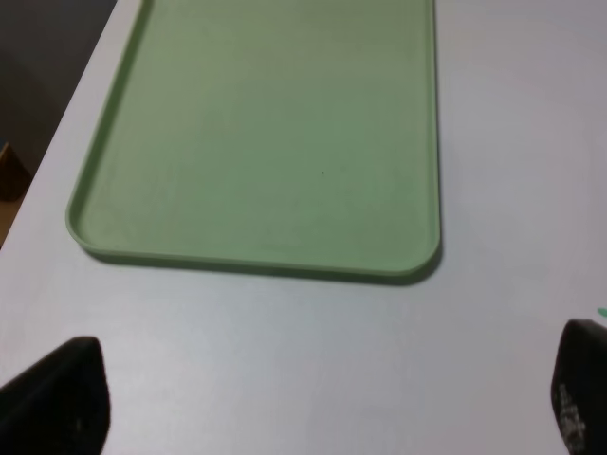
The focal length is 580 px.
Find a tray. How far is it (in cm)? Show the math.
Location: (264, 139)
Endpoints: (93, 138), (435, 138)
Size in pixels = 435 - 93 = 342 px
Real size: about 26.6 cm
Depth = focal length * real size / size in pixels = 580 * 26.6 / 342 = 45.1 cm
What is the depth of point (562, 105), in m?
0.48
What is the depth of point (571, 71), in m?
0.50
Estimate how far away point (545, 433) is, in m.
0.34
